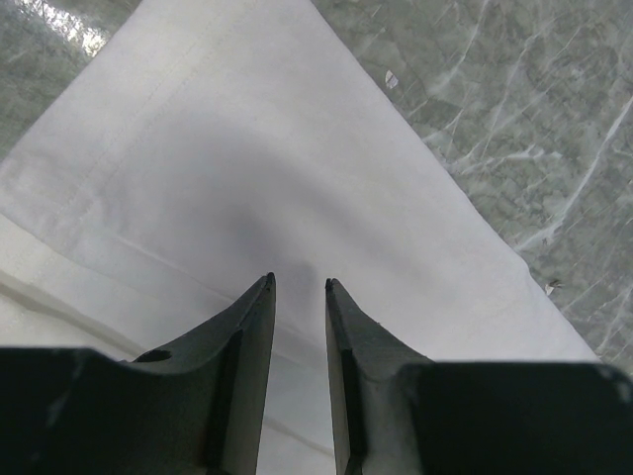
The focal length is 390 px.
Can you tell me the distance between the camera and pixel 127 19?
12.9cm

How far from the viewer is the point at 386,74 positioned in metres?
0.17

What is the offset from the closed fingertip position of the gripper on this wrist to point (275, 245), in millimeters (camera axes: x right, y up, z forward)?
(-11, 15, 21)

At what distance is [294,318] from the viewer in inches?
7.22

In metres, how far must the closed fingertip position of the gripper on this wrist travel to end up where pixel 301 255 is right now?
0.03

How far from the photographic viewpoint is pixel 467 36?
7.04 inches

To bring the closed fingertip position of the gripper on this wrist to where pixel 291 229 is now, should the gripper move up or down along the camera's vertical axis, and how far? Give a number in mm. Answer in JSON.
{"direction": "up", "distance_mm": 22}

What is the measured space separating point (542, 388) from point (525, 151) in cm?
21.3

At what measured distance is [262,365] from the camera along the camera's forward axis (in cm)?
11.9

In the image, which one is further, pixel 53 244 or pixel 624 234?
pixel 624 234

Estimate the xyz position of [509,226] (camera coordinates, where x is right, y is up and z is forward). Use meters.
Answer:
(0.112, 0.008, 0.221)

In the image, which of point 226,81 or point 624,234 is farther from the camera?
point 624,234

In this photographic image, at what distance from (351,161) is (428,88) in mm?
51

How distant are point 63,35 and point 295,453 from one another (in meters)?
0.21

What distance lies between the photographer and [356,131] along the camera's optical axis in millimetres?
171

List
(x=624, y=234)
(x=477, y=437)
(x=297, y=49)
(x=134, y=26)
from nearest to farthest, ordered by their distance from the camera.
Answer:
(x=477, y=437) < (x=134, y=26) < (x=297, y=49) < (x=624, y=234)

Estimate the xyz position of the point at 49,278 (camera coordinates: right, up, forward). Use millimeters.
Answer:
(-97, -14, 140)

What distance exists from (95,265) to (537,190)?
229 millimetres

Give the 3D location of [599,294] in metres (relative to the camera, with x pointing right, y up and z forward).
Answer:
(0.204, -0.039, 0.274)

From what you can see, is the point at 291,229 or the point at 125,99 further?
the point at 291,229

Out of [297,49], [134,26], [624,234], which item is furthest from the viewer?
[624,234]

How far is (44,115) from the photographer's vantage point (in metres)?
0.13

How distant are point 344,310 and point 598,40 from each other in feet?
0.72

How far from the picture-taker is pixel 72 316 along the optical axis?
0.15 metres

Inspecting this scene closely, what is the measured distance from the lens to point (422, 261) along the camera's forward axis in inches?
8.03

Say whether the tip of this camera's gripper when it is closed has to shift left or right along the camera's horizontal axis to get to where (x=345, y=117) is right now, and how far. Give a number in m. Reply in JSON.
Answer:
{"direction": "right", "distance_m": 0.019}

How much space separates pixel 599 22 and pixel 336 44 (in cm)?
15.8
